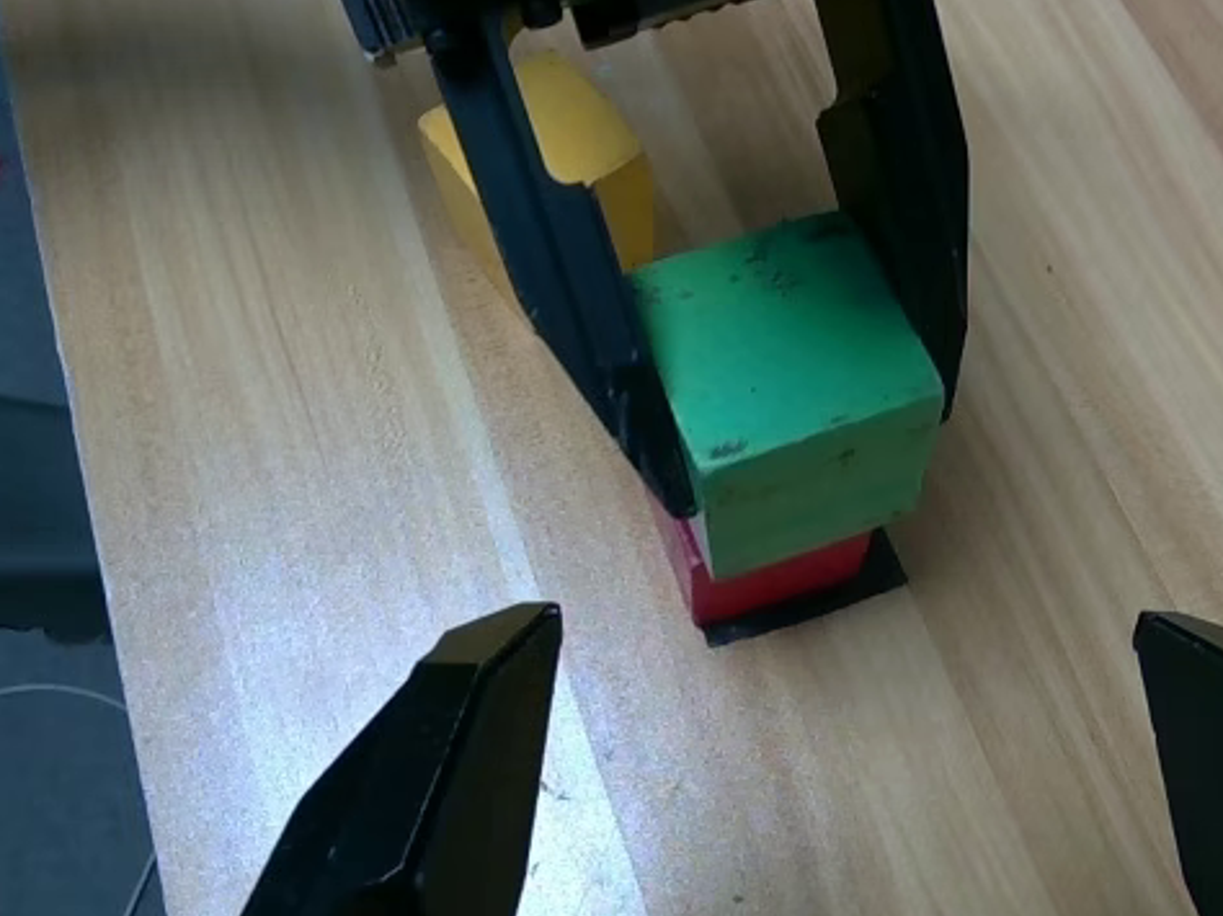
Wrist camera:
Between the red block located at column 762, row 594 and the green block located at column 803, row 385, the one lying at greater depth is the red block.
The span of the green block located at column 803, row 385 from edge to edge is 1.6 inches.
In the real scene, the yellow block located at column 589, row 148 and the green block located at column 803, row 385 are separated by 4.3 inches, point to point.
